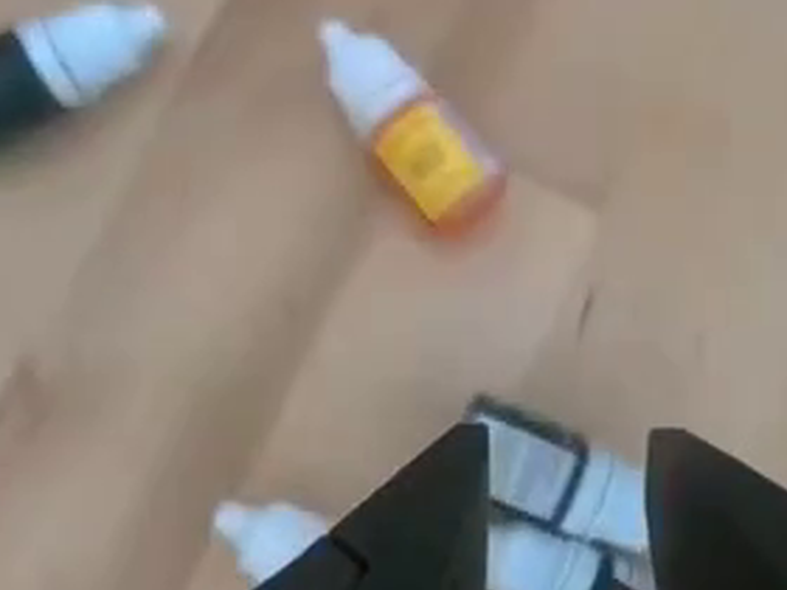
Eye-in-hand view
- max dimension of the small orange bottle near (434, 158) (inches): 2
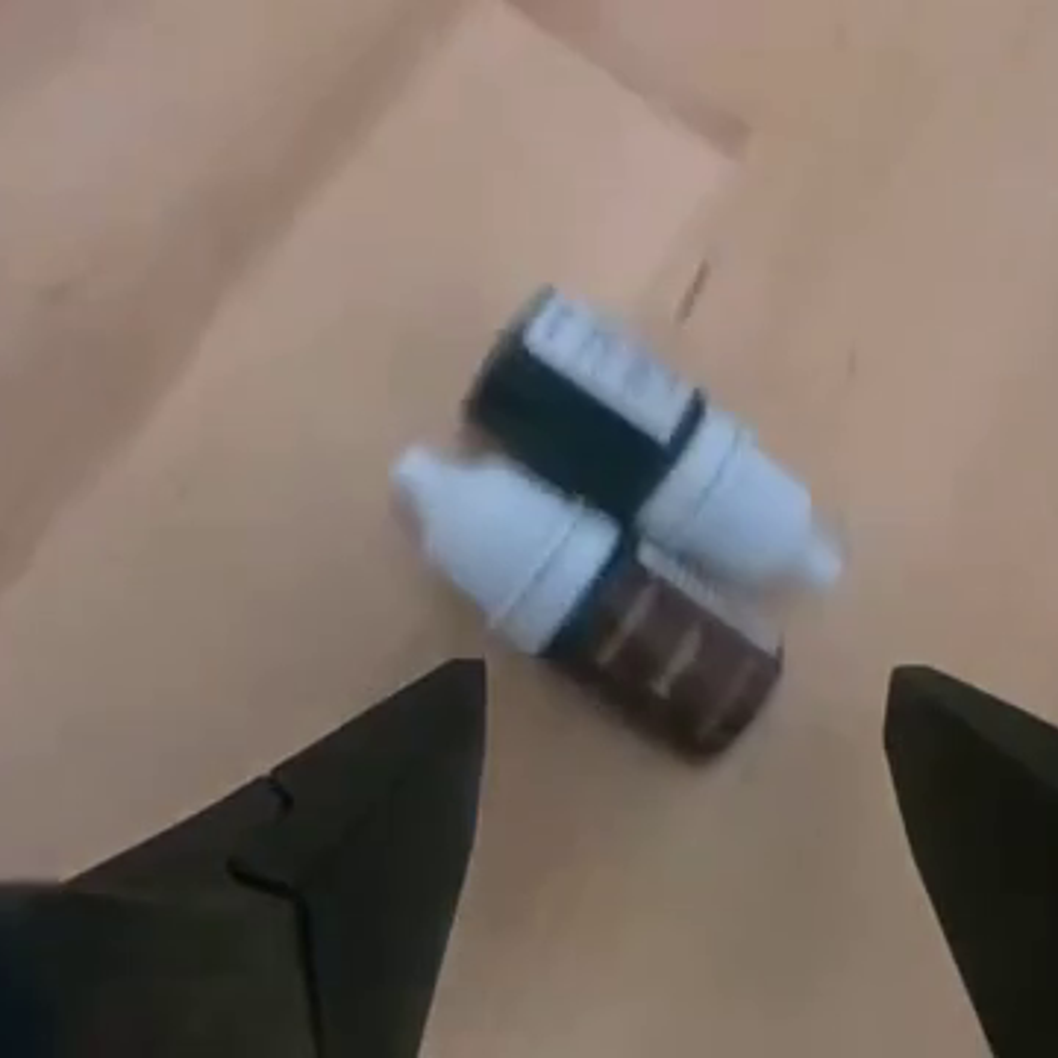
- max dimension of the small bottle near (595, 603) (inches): 2
